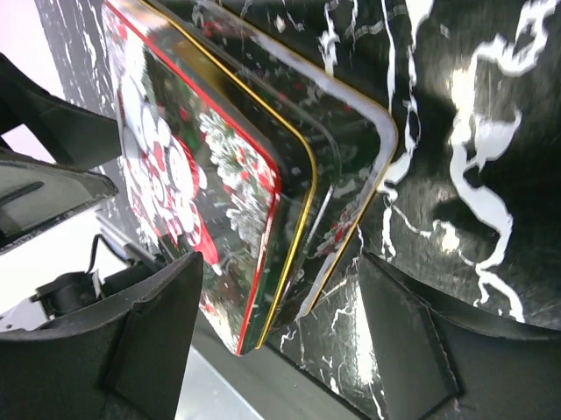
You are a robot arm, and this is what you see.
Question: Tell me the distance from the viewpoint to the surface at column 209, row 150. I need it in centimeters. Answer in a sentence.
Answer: The camera sees the surface at column 209, row 150 at a depth of 14.5 cm.

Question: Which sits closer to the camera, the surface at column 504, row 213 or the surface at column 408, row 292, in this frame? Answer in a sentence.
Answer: In the comparison between the surface at column 504, row 213 and the surface at column 408, row 292, the closer to the camera is the surface at column 408, row 292.

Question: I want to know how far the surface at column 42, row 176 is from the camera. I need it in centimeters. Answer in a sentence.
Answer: The distance between the lens and the surface at column 42, row 176 is 18.4 cm.

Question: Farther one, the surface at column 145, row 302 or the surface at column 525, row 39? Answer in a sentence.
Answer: Of the surface at column 145, row 302 and the surface at column 525, row 39, the one with the larger depth is the surface at column 525, row 39.

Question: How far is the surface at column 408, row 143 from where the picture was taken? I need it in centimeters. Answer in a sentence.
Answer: The surface at column 408, row 143 is at a depth of 15.2 cm.

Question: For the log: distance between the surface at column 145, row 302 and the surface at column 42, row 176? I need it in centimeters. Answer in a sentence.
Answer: The surface at column 145, row 302 and the surface at column 42, row 176 are 14.1 cm apart.

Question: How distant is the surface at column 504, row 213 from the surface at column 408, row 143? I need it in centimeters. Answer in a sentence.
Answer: As the crow flies, the surface at column 408, row 143 to the surface at column 504, row 213 is 4.8 cm.

